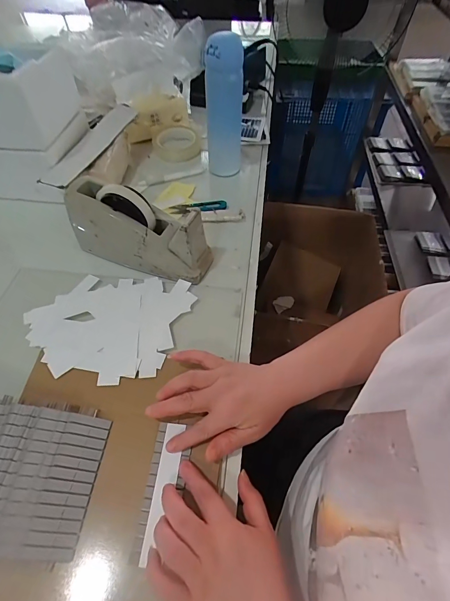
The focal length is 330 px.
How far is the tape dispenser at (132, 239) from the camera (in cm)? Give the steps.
Edges: (65, 209), (212, 255)
True size ≈ 23.1 cm
Size in pixels = √((212 − 65)² + (255 − 209)²) = 154 px
Distance = focal length × true size ÷ size in pixels = 330 × 23.1 ÷ 154 = 49.5 cm
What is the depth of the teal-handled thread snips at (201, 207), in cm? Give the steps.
Edges: (169, 210), (227, 205)
True size ≈ 10.8 cm
Size in pixels = √((227 − 169)² + (210 − 205)²) = 58 px
Distance = focal length × true size ÷ size in pixels = 330 × 10.8 ÷ 58 = 61.4 cm
